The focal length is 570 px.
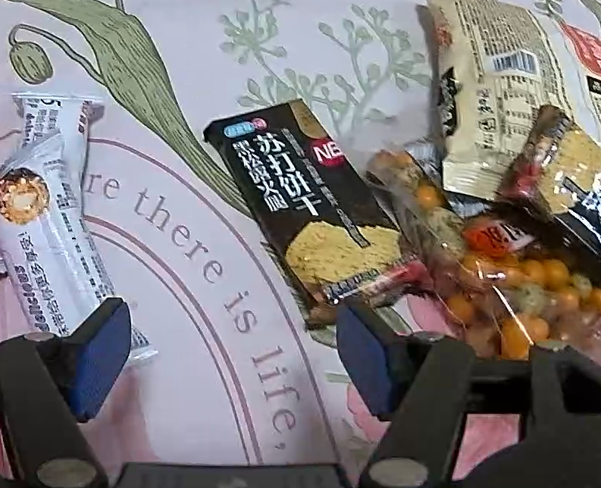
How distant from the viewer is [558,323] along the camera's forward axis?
23.4cm

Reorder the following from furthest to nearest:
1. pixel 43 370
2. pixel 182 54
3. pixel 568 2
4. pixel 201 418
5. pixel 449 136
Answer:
pixel 568 2 → pixel 182 54 → pixel 449 136 → pixel 201 418 → pixel 43 370

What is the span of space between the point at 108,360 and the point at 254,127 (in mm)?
175

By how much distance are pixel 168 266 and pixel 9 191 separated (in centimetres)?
7.7

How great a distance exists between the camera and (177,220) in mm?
257

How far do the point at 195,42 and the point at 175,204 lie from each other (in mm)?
119

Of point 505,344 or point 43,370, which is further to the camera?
point 505,344

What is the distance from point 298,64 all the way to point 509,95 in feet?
0.415

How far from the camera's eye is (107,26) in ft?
1.035

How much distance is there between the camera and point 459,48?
0.303 metres

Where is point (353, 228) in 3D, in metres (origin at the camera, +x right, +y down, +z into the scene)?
(0.023, -0.007, 0.250)

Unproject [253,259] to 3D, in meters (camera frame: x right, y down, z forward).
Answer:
(-0.021, 0.007, 0.252)

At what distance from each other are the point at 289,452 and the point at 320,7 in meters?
0.279

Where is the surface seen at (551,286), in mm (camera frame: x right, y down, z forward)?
(117, 22, 247)

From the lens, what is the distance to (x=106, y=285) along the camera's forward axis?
210mm

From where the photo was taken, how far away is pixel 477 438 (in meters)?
0.218

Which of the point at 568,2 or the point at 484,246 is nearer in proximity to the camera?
the point at 484,246

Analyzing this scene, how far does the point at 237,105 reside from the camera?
11.81 inches

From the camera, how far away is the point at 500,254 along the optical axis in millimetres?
245

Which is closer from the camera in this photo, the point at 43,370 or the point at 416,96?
the point at 43,370

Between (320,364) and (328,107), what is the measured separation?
14.9cm

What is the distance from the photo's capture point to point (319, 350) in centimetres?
23.5

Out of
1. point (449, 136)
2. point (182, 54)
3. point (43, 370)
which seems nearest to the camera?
point (43, 370)
